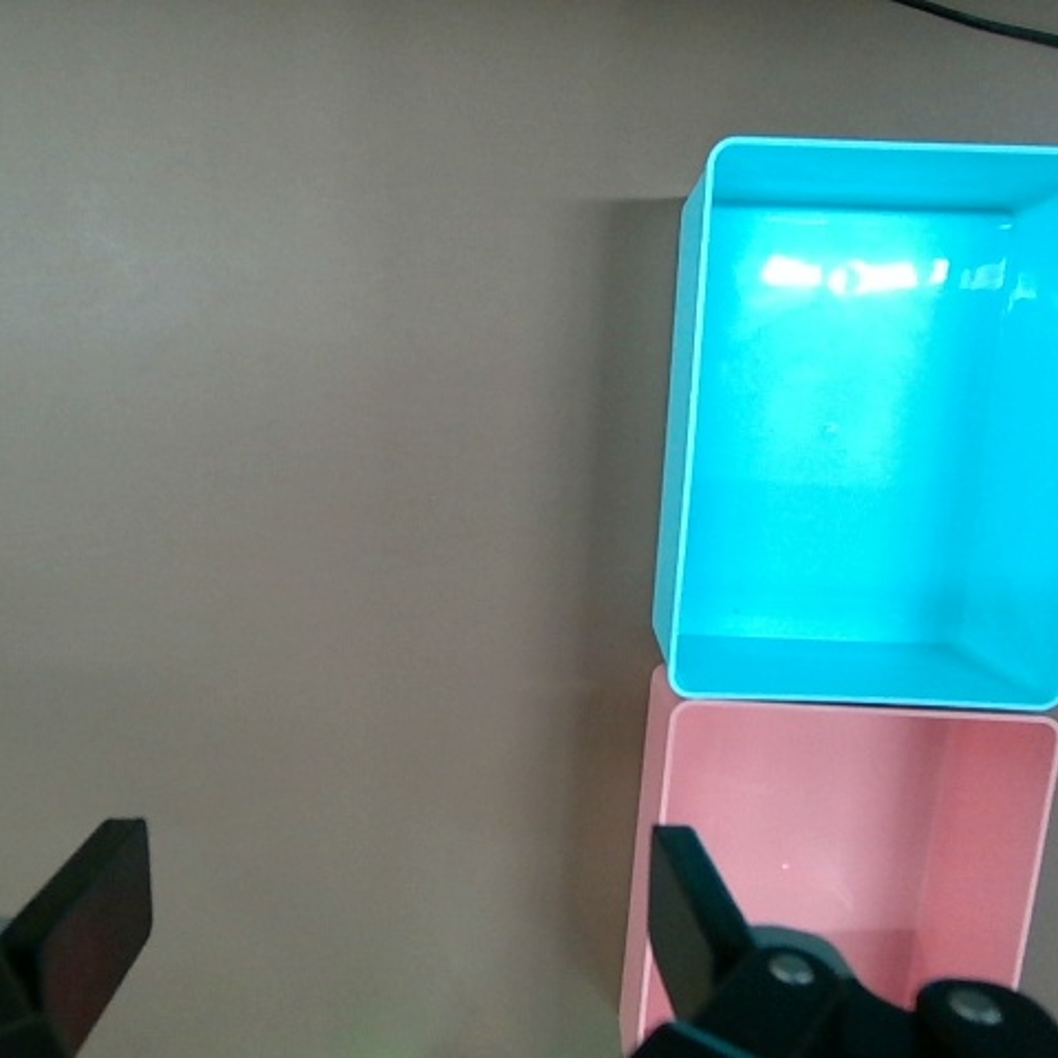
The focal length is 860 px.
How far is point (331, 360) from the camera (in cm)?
58.4
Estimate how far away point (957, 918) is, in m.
0.60
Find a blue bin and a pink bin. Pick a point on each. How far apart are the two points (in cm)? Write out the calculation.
Blue bin: pixel (902, 314), depth ≈ 57.4 cm
Pink bin: pixel (882, 832), depth ≈ 63.1 cm
Gap in the image plane ≈ 37.2 cm
Depth gap = 63.1 − 57.4 = 5.7 cm
Total distance = √(gap in the image plane² + depth gap²) = √(37.2² + 5.7²) = 37.6 cm
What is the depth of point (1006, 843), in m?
0.56
